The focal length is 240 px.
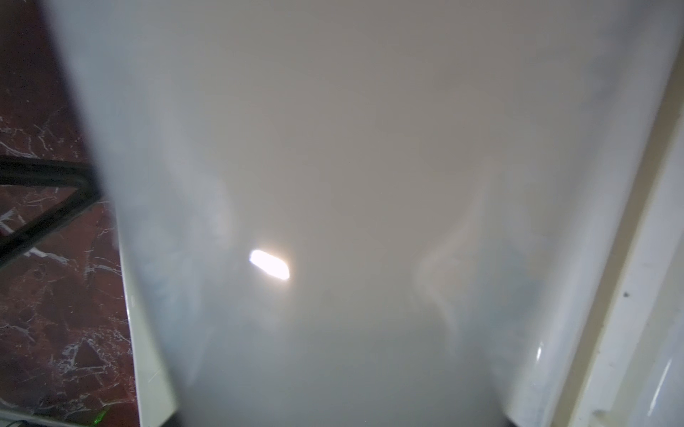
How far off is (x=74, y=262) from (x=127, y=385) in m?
0.163

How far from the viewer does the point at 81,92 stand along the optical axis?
8.87 inches

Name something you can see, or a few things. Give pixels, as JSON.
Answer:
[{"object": "roll", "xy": [332, 184]}]

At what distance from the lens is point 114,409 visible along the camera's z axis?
321 millimetres

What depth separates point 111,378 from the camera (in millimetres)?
309

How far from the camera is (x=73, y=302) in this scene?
0.287 metres

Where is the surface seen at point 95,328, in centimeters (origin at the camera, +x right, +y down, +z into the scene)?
(-29.4, 13.4, 29.2)

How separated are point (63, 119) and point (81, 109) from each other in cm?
2.4

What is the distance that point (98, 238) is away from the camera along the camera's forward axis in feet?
0.859

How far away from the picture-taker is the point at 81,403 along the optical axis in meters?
0.325

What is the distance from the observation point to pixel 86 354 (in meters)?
0.304

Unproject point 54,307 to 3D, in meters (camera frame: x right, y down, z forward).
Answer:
(-0.344, 0.111, 0.292)

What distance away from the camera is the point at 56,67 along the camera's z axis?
0.224 m

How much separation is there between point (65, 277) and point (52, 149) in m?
0.137
